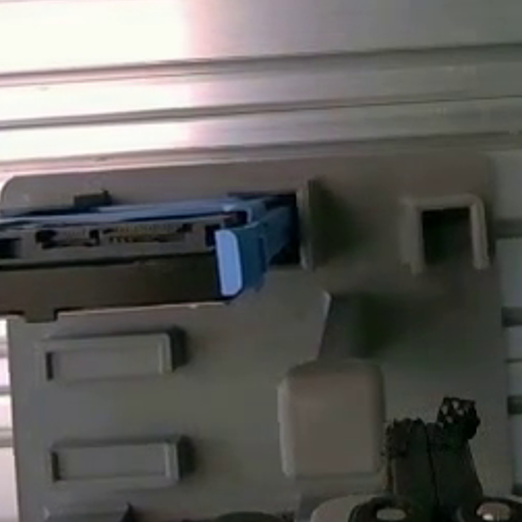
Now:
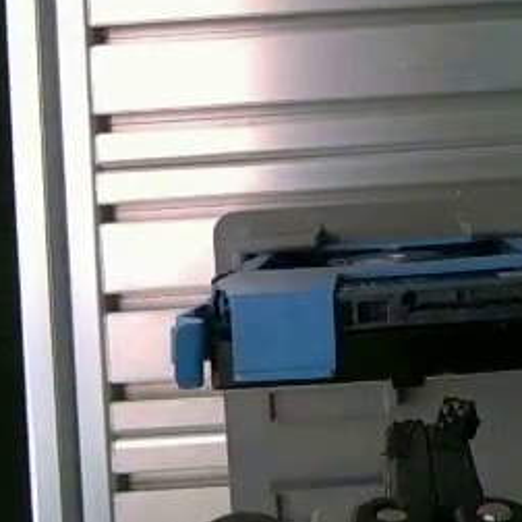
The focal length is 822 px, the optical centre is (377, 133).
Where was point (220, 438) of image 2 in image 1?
[5, 399]
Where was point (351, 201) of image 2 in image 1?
[140, 166]
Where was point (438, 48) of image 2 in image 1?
[227, 15]
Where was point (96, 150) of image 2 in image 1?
out of view
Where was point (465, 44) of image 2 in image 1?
[254, 10]
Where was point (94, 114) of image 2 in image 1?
out of view
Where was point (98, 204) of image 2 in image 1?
out of view
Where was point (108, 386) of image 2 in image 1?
out of view
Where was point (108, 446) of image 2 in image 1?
out of view
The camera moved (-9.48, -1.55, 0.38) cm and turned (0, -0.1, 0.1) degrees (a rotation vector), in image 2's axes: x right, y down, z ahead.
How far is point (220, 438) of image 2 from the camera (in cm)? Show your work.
Same point in image 1: (5, 399)
Lens distortion: small
Without the rotation = (5, 399) rotated by (0, 0.1, -0.1) degrees = (7, 399)
Disparity in x = 7 - 220 = -213 px
Pixels from centre = 7 - 377 = -370 px
Depth = (focal length · move right - pixels from centre · move ahead) / disparity = (822 · (-9.48) - (-370) · 0.38) / (-213) = (-7792.56 - (-140.6)) / (-213) = -7651.96 / (-213) = 35.9 cm
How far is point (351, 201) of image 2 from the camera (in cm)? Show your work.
Same point in image 1: (140, 166)
Lens distortion: small
Without the rotation = (140, 166) rotated by (0, 0.1, -0.1) degrees = (142, 166)
Disparity in x = 142 - 351 = -209 px
Pixels from centre = 142 - 377 = -235 px
Depth = (focal length · move right - pixels from centre · move ahead) / disparity = (822 · (-9.48) - (-235) · 0.38) / (-209) = (-7792.56 - (-89.3)) / (-209) = -7703.26 / (-209) = 36.9 cm
